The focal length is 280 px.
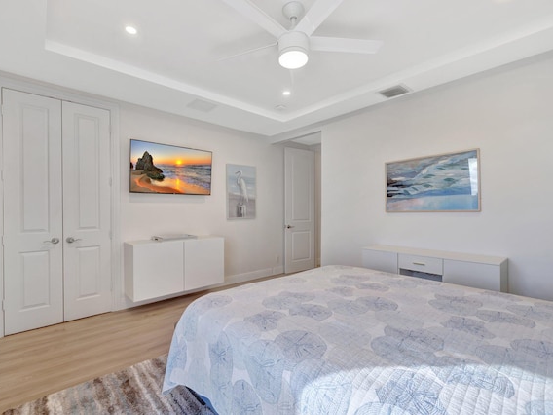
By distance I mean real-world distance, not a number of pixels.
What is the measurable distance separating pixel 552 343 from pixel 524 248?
1.61m

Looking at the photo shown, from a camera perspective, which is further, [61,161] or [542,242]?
[61,161]

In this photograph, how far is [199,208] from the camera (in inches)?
154

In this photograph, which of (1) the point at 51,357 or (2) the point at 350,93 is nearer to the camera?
(1) the point at 51,357

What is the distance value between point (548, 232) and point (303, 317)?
2.29 m

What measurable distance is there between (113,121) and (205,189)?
1.39 m

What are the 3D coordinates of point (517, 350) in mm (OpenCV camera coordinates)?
(946, 561, 1130)

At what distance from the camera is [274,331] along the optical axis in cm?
128

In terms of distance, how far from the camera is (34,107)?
8.75 ft

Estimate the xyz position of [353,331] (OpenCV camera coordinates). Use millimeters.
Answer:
(349, 564, 1274)

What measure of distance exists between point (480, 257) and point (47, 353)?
12.6ft

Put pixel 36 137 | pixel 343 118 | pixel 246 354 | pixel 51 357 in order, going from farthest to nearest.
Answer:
pixel 343 118 > pixel 36 137 > pixel 51 357 > pixel 246 354

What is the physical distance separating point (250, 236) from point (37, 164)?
2.87m

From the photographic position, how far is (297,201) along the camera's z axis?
16.9 ft

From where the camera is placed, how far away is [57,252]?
2.79 metres

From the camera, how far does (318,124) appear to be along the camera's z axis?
157 inches

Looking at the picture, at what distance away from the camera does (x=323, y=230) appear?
12.9 ft

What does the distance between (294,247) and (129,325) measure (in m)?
2.96

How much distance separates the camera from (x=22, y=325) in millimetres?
2589

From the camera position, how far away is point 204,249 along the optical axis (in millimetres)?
3621

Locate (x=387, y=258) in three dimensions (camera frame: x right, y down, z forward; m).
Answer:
(1.17, 0.54, 2.97)

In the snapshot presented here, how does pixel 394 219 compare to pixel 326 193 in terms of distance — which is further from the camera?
pixel 326 193

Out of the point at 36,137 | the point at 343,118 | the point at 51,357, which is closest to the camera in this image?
the point at 51,357
